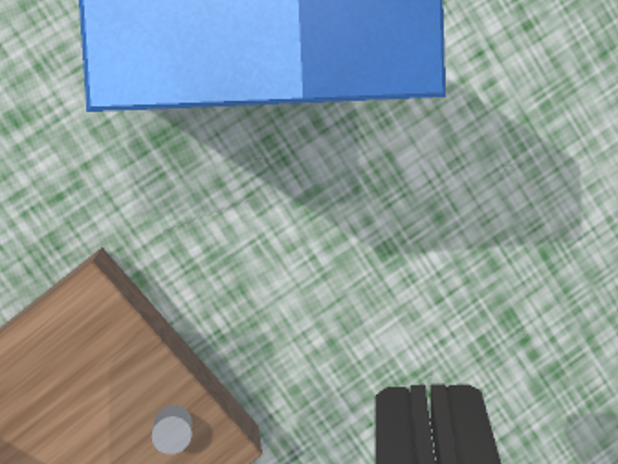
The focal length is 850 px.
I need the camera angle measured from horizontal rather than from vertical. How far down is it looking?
79 degrees
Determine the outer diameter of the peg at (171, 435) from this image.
0.9 cm
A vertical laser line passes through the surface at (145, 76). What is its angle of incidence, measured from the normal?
0 degrees
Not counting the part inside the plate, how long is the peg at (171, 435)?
0.8 cm
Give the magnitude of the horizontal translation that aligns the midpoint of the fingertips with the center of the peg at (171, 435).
5.6 cm
